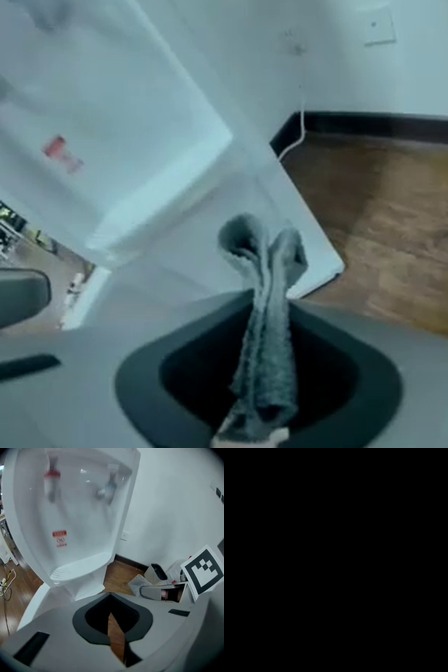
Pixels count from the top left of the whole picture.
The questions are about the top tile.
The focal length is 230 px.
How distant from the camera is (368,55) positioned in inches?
16.33

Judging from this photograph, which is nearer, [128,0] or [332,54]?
[128,0]

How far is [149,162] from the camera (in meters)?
0.253

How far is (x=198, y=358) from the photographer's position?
7.9 centimetres

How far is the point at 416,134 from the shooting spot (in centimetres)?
49.5

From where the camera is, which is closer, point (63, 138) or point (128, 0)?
point (128, 0)

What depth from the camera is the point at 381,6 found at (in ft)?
0.939

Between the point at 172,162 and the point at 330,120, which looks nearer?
the point at 172,162

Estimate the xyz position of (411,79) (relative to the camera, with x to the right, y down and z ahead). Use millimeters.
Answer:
(464, -346, 381)

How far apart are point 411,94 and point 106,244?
2.413 ft

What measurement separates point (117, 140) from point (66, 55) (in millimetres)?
97

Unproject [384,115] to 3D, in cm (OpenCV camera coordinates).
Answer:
(47.4, -30.8, 53.0)

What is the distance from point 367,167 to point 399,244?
26.3 cm

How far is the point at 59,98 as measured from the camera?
18.7 cm

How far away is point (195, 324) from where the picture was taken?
84mm

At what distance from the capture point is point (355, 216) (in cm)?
56.1

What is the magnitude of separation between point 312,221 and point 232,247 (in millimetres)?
337

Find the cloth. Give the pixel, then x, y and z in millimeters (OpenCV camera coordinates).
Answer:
(270,261), at (22, 18, 111)
